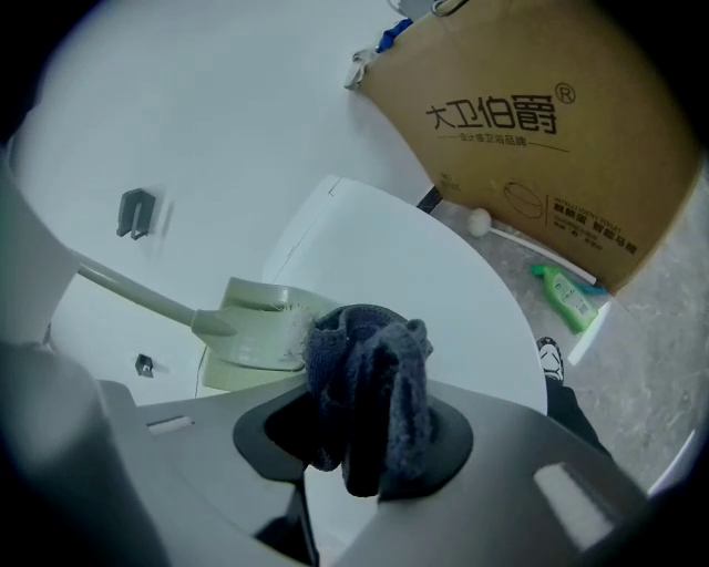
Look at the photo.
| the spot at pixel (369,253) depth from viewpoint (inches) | 7 |
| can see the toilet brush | yes |
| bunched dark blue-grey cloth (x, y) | (366,382) |
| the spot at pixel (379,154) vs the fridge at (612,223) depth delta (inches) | no fridge visible |
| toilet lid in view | yes |
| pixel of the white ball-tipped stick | (480,223) |
